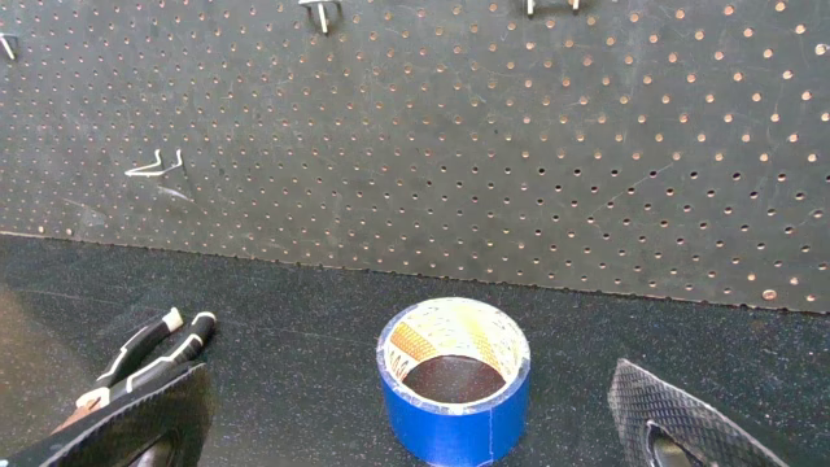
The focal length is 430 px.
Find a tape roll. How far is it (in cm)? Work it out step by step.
Position in the image: (464, 433)
Endpoints: (381, 382), (528, 382)
Size in the image = 528 - 381 = 147 px
Physical size ≈ 8.1 cm
Depth = focal length · physical size / size in the image = 430 · 8.1 / 147 = 23.7 cm
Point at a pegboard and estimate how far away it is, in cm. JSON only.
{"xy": [580, 149], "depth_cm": 32.0}
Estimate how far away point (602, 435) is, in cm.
24.9
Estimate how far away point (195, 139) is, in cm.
41.3
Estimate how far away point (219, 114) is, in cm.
39.3
